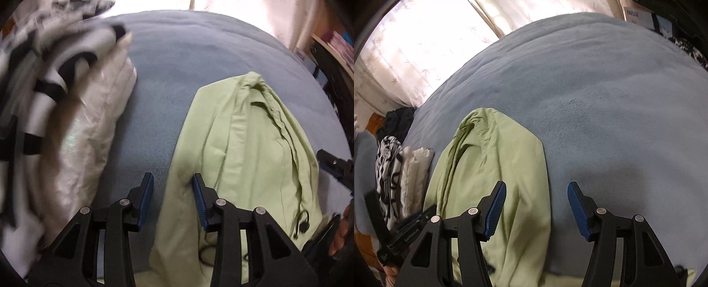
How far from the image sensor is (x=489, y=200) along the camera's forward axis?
0.087 m

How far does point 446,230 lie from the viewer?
5.8cm

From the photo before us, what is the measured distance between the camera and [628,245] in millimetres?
48

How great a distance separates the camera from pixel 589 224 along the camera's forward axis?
6.6cm

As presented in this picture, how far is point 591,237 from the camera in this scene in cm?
6.0

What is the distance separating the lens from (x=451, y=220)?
66 mm
